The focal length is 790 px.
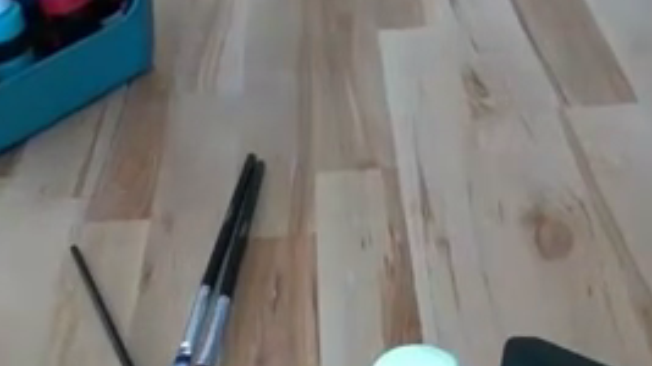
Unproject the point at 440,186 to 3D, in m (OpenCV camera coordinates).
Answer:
(0.057, 0.003, 0.430)

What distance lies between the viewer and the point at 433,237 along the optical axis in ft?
1.316

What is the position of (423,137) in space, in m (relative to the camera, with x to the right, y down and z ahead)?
(0.051, -0.024, 0.462)

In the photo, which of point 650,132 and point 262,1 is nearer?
point 650,132

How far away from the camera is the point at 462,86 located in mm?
498

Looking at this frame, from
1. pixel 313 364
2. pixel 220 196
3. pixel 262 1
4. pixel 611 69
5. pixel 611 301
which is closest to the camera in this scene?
pixel 313 364

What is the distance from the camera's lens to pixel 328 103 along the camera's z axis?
0.493 m

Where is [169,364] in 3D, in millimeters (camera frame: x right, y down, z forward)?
(-70, 81, 343)

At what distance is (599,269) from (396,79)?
0.182 meters

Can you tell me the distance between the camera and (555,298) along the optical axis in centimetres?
36.8

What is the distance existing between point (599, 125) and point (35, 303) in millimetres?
313

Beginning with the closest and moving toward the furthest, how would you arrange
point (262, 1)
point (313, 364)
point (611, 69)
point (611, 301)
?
point (313, 364) → point (611, 301) → point (611, 69) → point (262, 1)

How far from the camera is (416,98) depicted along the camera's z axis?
492 mm

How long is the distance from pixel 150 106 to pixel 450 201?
0.201 metres

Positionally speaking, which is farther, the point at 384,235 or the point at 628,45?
the point at 628,45

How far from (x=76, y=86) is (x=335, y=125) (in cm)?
16.3

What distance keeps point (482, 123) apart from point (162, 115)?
189 mm

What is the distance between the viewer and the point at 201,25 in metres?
0.580

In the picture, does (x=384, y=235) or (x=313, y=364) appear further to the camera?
(x=384, y=235)

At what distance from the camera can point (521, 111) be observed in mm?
477

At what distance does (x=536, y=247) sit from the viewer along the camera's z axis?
394 millimetres

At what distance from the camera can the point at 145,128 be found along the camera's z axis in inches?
19.13

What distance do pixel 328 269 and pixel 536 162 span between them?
0.130 metres
